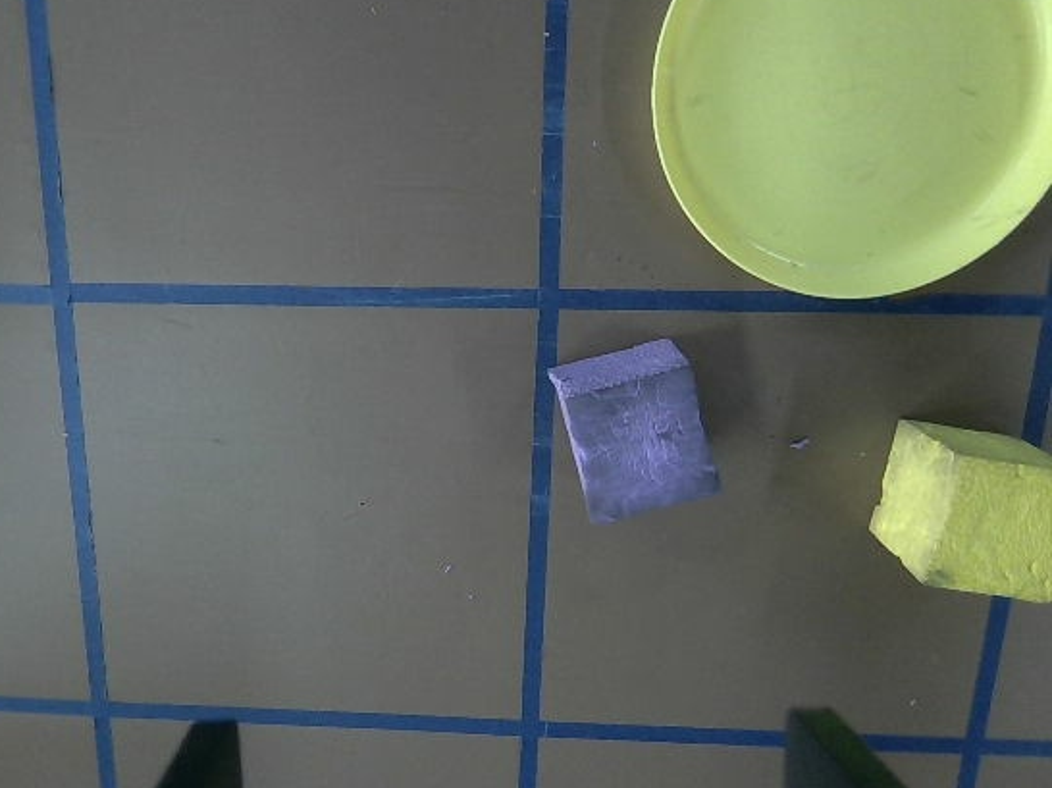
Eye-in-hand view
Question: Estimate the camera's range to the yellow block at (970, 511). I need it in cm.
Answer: 38.5 centimetres

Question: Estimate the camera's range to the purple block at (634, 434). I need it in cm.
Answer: 39.2 centimetres

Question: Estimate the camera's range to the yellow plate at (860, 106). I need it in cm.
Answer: 40.0 centimetres

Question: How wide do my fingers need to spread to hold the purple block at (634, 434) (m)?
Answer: 0.058 metres

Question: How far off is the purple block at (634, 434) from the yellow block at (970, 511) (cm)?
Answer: 14.8 centimetres

